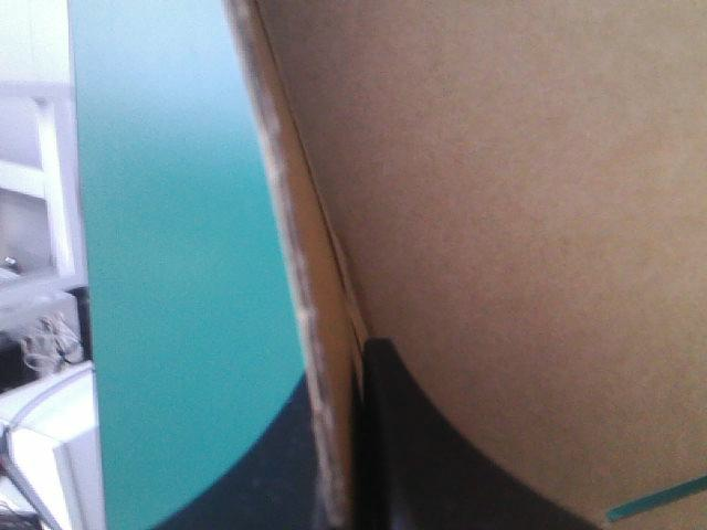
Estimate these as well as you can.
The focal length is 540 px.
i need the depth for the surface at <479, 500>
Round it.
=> It's 6 centimetres away.
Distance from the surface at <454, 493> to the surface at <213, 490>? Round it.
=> About 3 centimetres, straight-line.
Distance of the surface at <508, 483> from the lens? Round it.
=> Depth: 7 centimetres.
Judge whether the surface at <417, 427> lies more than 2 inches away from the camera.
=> Yes
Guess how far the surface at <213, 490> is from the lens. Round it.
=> 7 centimetres, roughly.
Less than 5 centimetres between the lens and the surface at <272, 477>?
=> No
